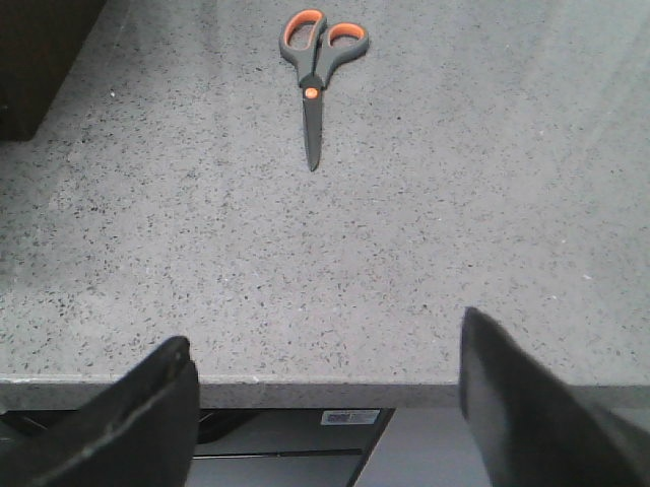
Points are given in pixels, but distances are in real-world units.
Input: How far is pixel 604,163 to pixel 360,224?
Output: 20 cm
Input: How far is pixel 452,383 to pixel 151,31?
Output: 38 cm
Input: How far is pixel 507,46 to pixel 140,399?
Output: 49 cm
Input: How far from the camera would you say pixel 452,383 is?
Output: 27 cm
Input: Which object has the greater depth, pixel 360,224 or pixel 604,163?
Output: pixel 604,163
